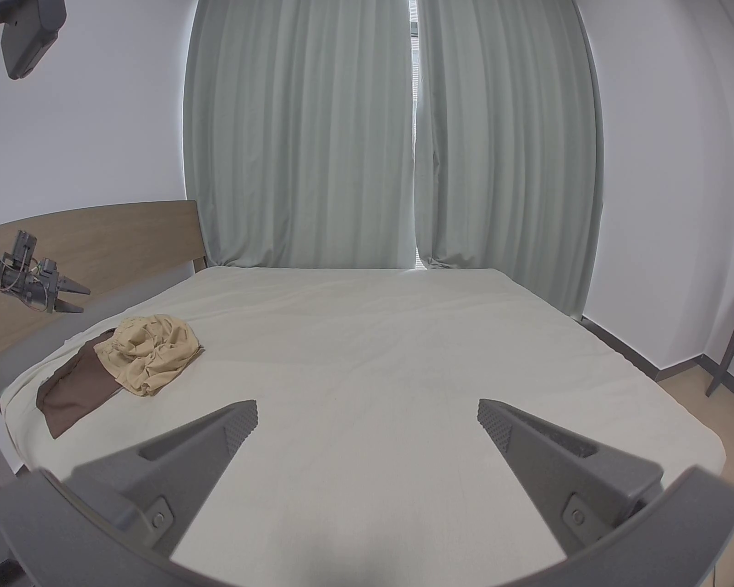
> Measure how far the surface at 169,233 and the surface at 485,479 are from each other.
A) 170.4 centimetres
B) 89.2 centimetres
A
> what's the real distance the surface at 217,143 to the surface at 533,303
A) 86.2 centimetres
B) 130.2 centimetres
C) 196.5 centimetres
C
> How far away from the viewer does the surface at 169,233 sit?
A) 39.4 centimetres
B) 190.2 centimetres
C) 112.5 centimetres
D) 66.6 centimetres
C
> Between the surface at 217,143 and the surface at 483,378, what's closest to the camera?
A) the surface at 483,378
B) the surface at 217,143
A
